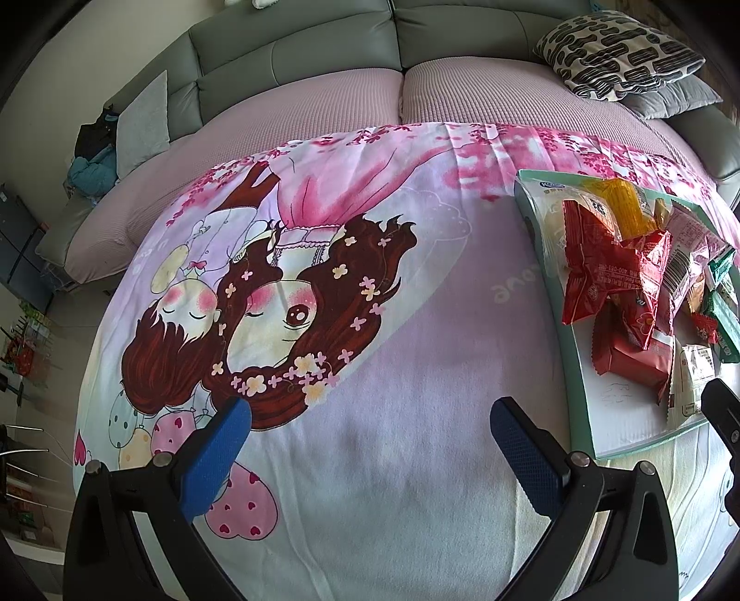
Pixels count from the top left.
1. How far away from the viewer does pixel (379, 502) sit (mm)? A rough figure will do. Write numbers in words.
one hundred thirty-eight millimetres
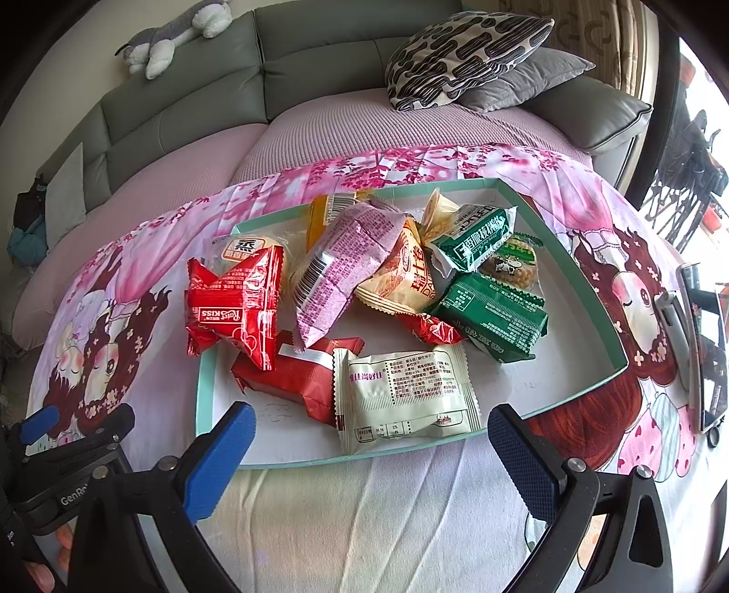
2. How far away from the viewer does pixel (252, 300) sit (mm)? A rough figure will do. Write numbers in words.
one hundred fifty-two millimetres
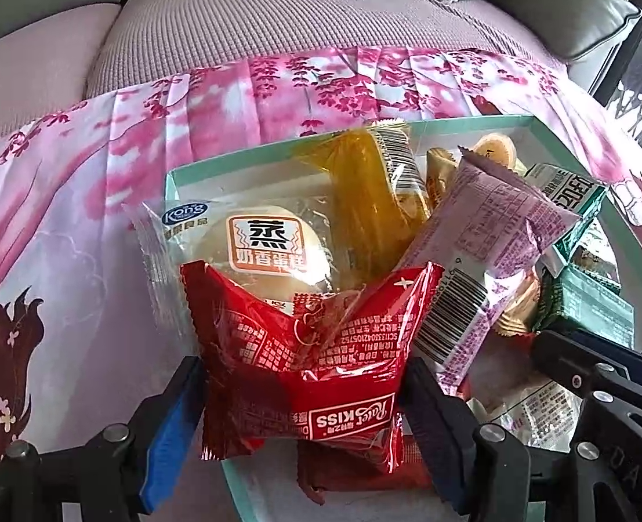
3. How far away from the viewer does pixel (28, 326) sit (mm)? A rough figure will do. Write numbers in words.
one hundred fifty-two millimetres
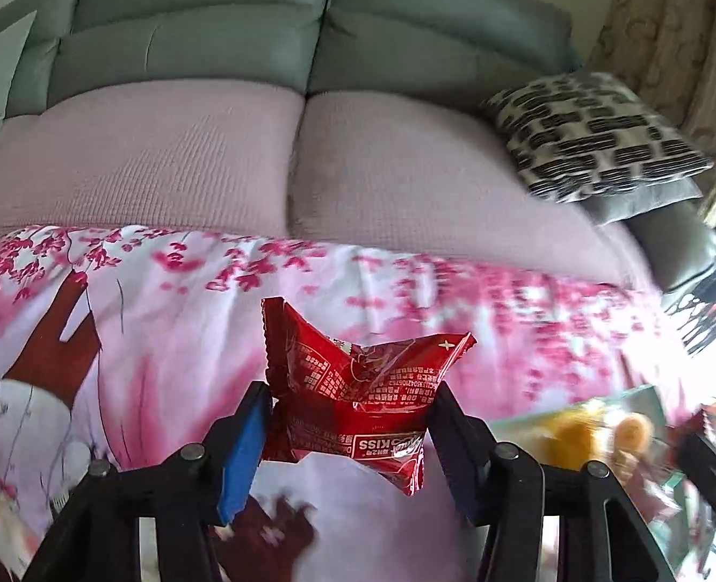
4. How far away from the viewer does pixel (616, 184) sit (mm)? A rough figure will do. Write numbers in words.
four hundred twenty-three millimetres
